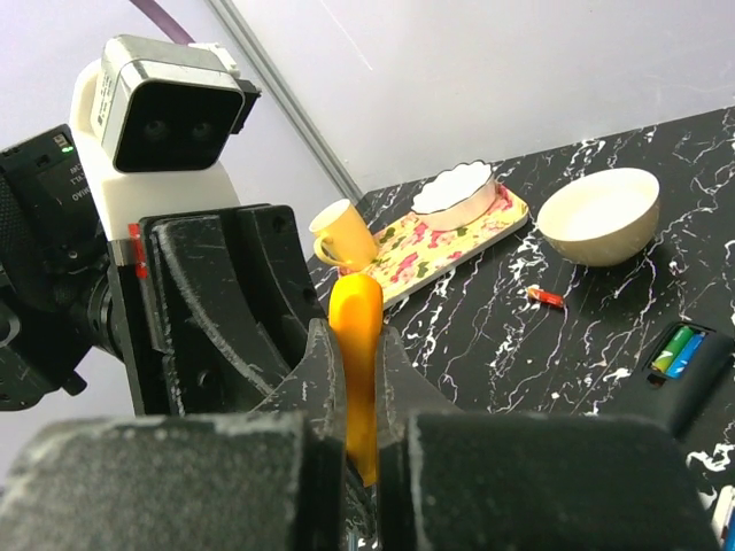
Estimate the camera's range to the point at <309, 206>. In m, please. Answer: I'd estimate 0.980 meters.
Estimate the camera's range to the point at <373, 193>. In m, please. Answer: I'd estimate 1.013 meters.
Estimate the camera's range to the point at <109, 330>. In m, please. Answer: I'd estimate 0.198 meters.
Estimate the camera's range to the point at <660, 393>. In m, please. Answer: I'd estimate 0.320 meters.
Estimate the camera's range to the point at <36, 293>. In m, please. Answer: I'd estimate 0.213 meters.
